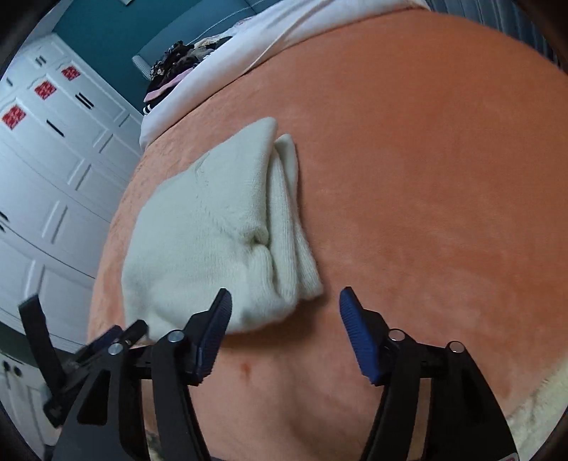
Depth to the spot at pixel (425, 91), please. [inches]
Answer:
The depth is 8.9 inches.
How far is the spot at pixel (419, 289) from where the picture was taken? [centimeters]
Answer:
Maybe 14.3 centimeters.
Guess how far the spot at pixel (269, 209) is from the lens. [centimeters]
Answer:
The depth is 19.4 centimeters.
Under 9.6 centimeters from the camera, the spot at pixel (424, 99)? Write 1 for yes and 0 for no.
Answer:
0
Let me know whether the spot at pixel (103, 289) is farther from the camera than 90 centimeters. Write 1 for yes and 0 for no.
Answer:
0
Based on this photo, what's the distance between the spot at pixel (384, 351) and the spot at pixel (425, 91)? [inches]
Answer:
It comes to 13.9 inches.
